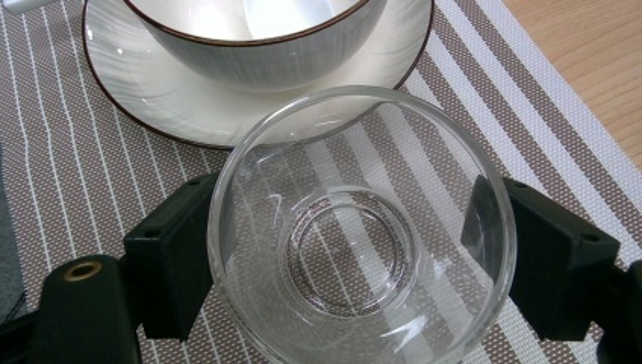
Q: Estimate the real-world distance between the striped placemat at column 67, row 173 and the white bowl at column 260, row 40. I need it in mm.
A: 143 mm.
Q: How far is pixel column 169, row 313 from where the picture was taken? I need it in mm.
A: 71 mm.
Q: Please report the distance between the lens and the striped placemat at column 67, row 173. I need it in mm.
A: 178 mm.
